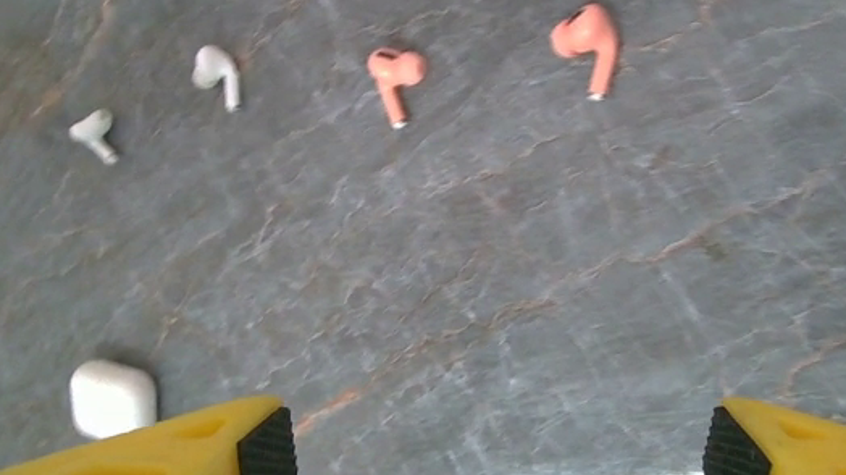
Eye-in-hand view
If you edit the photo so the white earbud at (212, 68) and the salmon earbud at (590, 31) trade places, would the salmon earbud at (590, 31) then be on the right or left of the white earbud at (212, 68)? left
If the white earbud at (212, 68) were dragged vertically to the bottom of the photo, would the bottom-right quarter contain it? no
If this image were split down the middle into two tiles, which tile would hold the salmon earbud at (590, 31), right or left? right
